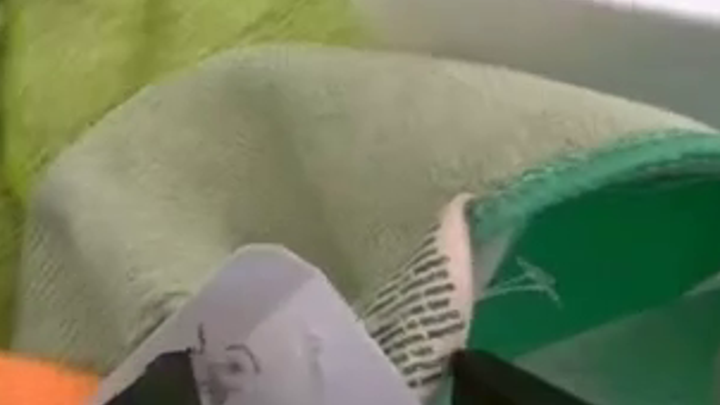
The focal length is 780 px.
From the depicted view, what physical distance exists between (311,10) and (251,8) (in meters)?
0.014

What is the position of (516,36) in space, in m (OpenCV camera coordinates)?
(0.029, -0.031, 0.158)

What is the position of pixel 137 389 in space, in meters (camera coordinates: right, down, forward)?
(-0.026, 0.022, 0.088)

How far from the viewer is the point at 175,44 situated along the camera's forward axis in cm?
17.2

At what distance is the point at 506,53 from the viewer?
0.166 meters

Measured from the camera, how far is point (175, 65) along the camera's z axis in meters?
0.171

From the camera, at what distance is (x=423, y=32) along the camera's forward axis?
166mm

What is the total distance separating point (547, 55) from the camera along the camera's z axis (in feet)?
0.542

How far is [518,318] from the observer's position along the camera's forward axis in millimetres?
218

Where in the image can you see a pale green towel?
[275,153]

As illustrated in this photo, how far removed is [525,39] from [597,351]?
0.338 ft

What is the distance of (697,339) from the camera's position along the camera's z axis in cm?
23.6

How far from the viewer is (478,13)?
15.3cm

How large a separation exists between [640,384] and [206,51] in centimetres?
15.0
